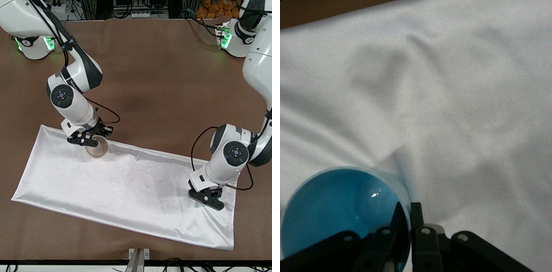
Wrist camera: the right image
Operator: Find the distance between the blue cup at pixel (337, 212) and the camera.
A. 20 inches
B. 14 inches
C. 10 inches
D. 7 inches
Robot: D
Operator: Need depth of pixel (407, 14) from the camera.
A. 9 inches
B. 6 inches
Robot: A
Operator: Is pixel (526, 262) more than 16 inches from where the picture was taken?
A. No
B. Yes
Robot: A
